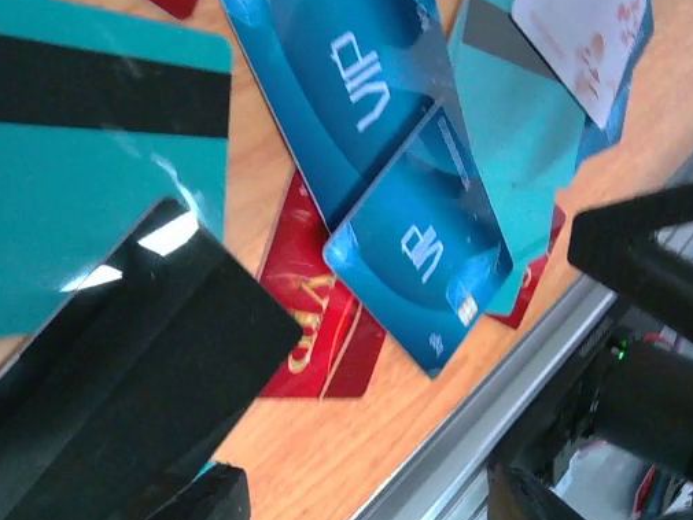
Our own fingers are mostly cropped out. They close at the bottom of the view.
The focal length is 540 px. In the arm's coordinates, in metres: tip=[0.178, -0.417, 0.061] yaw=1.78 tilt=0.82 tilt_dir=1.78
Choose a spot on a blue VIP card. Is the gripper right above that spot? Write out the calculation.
Blue VIP card: at (346, 54)
Going straight down, the gripper lands at: (217, 386)
Gap right in the image ≈ 0.040 m
Gap up in the image ≈ 0.070 m
Image right, in the arm's axes = (cos(yaw), sin(yaw)) = (cos(1.78), sin(1.78)) = (-0.208, 0.978)
Image up, in the arm's axes = (-sin(yaw), cos(yaw)) = (-0.978, -0.208)
Move = gap right · image right + gap up · image up = 0.040 · (-0.208, 0.978) + 0.070 · (-0.978, -0.208) = (-0.077, 0.025) m
New position = tip + move = (0.178, -0.417) + (-0.077, 0.025) = (0.101, -0.392) m
Distance to move = √((-0.077)² + 0.025²) = 0.081 m
Lined up (within 0.02 m)? 0.081 ≥ 0.02, so no
